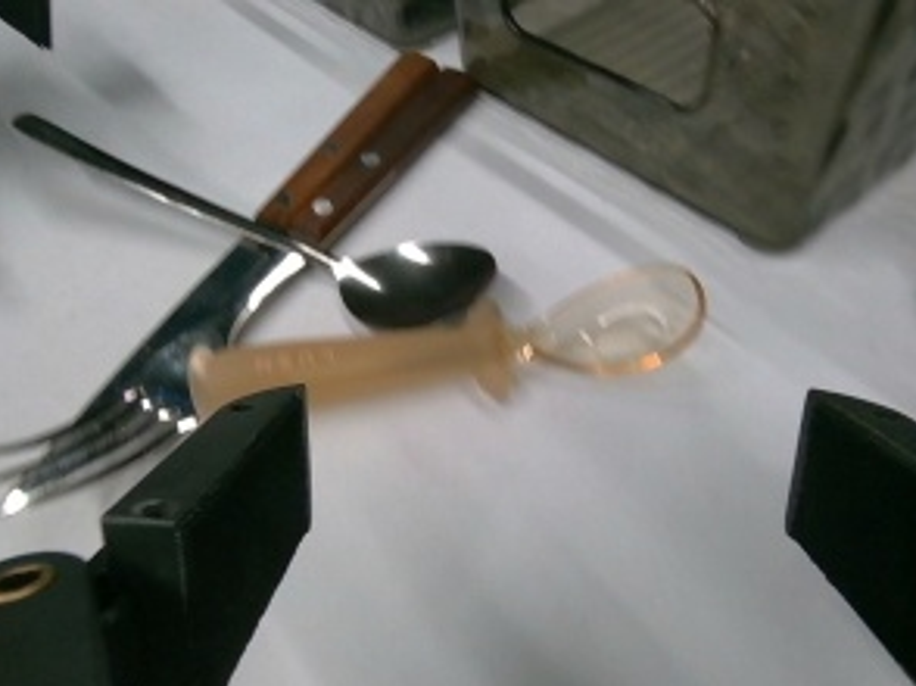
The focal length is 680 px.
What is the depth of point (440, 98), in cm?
24.1
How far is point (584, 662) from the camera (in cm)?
13.3
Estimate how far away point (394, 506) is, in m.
0.158
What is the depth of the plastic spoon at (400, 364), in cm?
17.7
